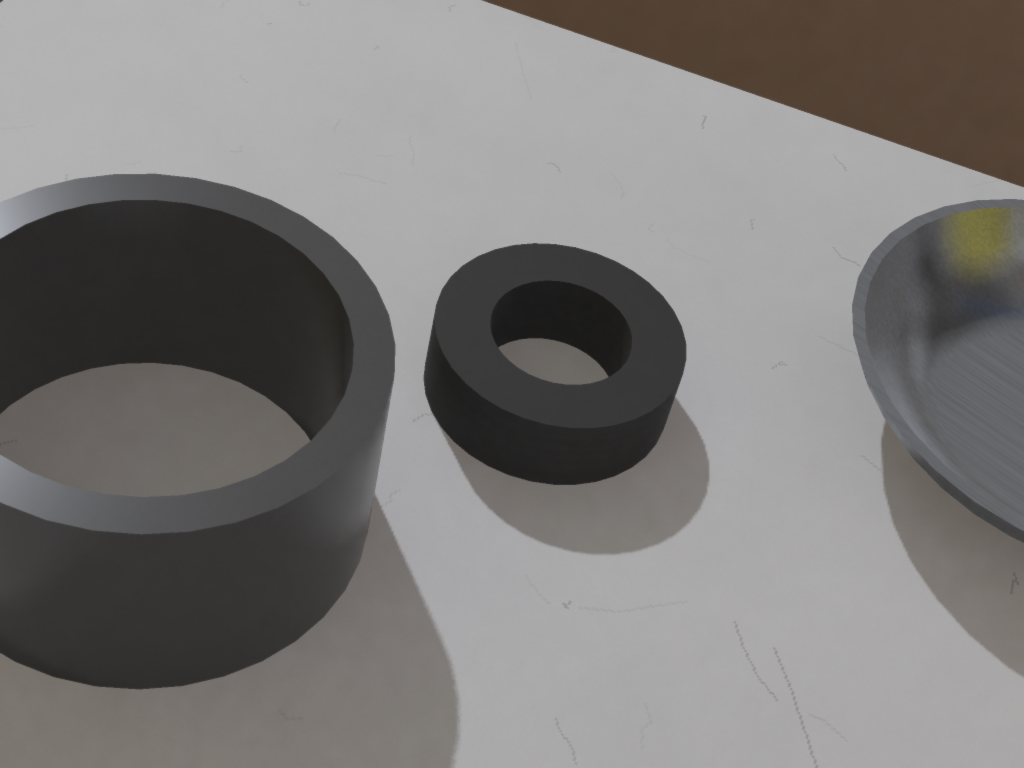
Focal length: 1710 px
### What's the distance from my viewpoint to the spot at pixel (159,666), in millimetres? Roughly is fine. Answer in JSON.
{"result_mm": 318}

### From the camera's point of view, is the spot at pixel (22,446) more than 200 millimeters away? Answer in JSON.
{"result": true}

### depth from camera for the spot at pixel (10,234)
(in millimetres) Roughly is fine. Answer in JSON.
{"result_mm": 330}

